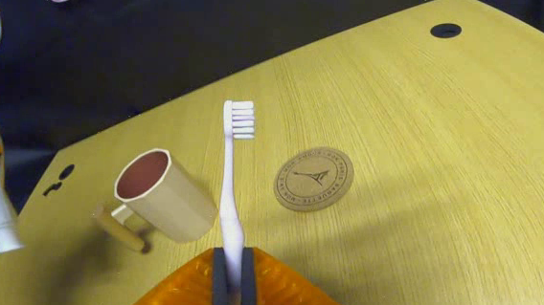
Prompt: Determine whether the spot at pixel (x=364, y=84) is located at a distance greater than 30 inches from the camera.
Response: No.

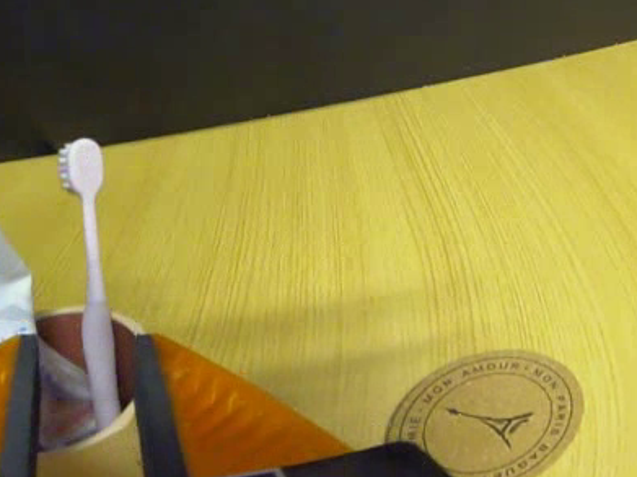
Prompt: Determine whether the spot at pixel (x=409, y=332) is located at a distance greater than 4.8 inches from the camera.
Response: Yes.

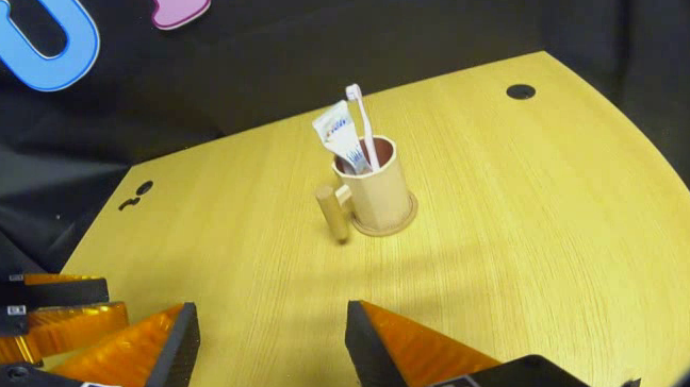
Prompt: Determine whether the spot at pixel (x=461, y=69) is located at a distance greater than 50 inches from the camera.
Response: No.

